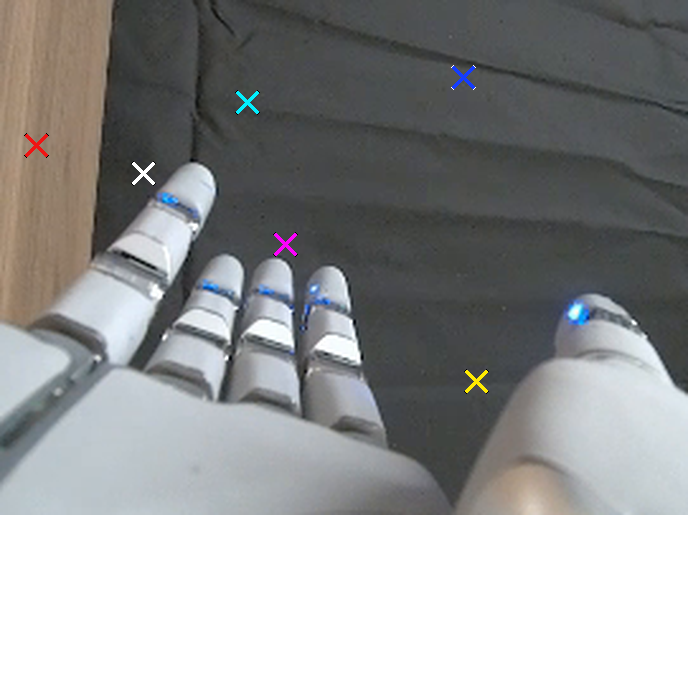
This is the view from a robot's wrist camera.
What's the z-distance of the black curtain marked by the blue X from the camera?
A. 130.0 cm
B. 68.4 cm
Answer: B. 68.4 cm
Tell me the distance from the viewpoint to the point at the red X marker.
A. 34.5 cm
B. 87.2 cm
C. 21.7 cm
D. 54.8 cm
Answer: A. 34.5 cm
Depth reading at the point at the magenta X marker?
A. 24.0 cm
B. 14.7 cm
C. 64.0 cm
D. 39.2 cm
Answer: C. 64.0 cm
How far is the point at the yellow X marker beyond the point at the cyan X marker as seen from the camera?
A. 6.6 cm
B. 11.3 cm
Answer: B. 11.3 cm
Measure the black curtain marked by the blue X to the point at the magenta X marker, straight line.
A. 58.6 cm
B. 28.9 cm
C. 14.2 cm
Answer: B. 28.9 cm
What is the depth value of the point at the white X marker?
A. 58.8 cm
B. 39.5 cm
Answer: A. 58.8 cm
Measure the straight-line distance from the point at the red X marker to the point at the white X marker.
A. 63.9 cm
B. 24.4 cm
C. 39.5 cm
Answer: B. 24.4 cm
